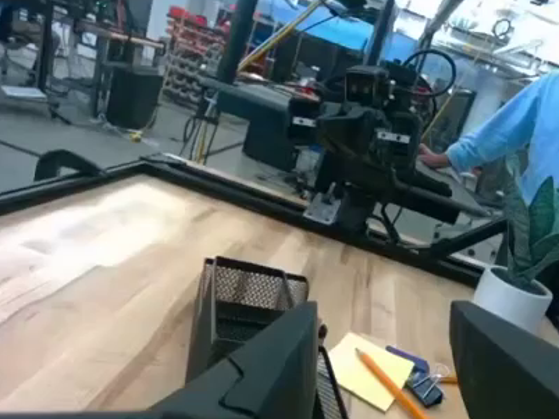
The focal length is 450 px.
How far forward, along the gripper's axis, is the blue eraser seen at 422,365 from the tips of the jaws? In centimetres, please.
About 30 centimetres.
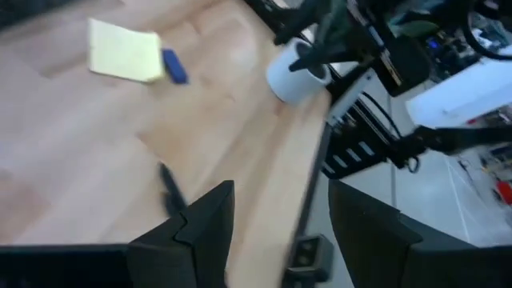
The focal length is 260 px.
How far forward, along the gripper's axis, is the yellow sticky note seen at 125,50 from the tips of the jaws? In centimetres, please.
About 22 centimetres.
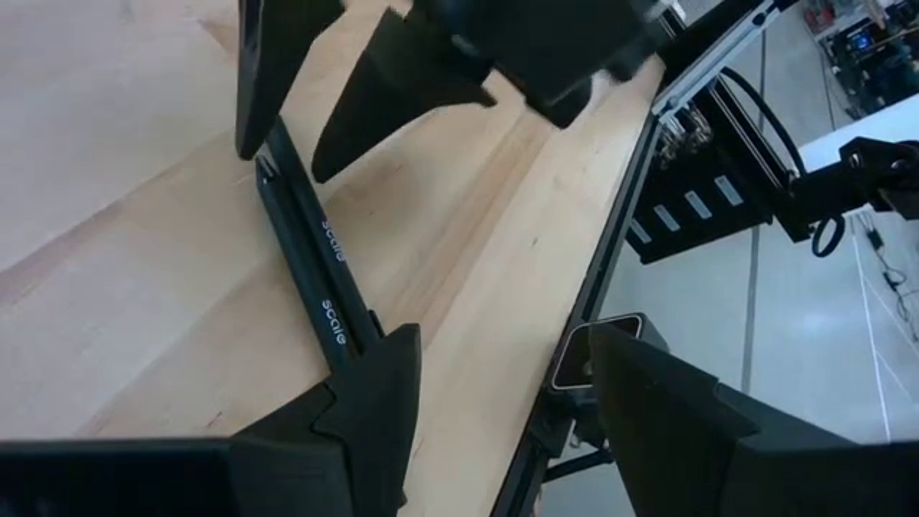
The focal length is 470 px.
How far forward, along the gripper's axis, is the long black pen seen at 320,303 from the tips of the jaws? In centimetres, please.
About 6 centimetres.
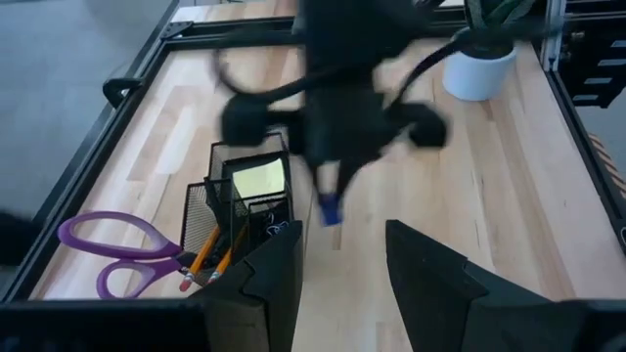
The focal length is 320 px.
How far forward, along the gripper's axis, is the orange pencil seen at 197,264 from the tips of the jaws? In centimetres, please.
About 16 centimetres.
